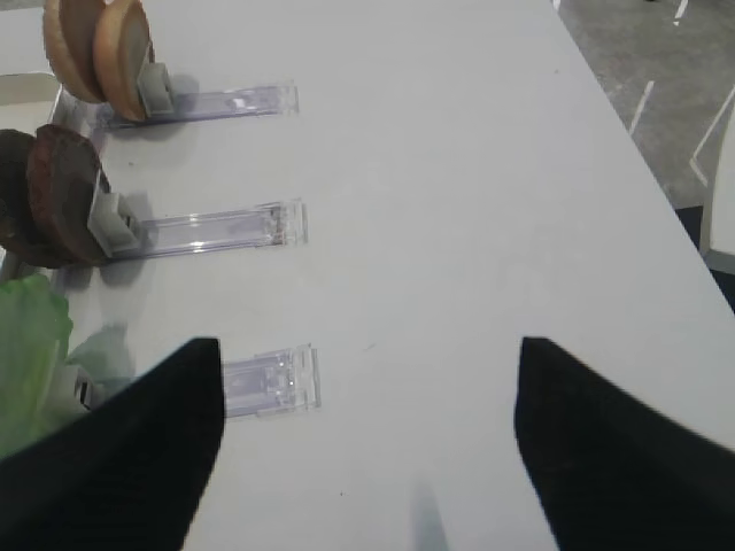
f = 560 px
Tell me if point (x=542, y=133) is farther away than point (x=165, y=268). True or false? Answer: true
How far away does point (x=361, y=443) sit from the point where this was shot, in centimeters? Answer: 30.4 cm
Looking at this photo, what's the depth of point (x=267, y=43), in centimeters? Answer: 54.2 cm
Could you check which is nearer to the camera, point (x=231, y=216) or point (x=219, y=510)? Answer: point (x=219, y=510)
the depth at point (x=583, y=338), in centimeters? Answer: 34.7 cm
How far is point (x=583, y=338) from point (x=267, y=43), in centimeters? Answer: 39.7 cm
